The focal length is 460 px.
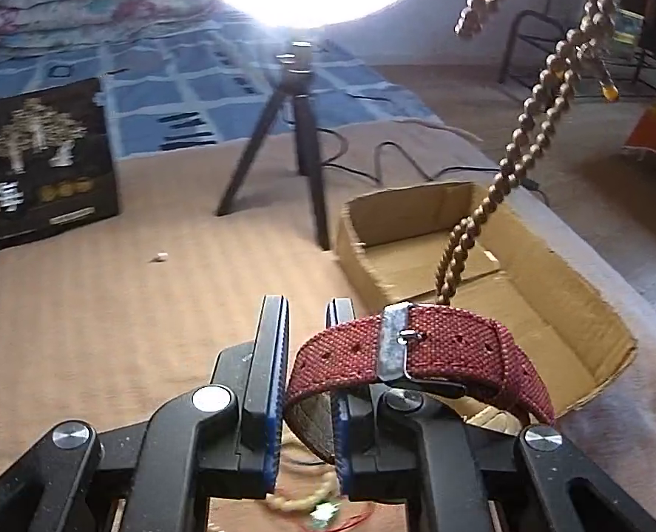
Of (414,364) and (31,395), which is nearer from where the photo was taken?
(414,364)

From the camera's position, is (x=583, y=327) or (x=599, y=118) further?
(x=599, y=118)

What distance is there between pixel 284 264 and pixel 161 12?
0.840 m

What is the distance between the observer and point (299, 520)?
0.857 feet

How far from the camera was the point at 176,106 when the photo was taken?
683 millimetres

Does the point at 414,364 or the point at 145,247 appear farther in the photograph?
the point at 145,247

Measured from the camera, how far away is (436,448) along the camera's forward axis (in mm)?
70

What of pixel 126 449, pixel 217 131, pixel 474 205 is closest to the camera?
pixel 126 449

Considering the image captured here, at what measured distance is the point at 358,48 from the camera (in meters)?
1.728

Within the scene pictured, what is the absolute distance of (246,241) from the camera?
45.0 cm

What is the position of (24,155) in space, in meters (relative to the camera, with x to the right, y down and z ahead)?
(-0.291, -0.096, 0.357)

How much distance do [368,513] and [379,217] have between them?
0.272 meters

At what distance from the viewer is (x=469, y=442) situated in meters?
0.071

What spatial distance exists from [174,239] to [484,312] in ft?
1.013

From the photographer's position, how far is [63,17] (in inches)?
31.26

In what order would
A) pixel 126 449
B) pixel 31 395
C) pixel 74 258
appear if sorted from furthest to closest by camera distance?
pixel 74 258 → pixel 31 395 → pixel 126 449

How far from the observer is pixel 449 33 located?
1.837 m

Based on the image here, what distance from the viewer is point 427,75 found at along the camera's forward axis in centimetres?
178.7

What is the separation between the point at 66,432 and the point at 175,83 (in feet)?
2.659

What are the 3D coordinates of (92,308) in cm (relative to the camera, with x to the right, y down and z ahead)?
(-20.3, 4.3, 36.0)

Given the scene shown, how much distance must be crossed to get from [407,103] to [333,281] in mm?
488

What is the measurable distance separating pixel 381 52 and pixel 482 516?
1.977 m

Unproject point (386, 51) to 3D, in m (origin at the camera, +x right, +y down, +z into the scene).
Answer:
(0.262, -0.913, 1.791)
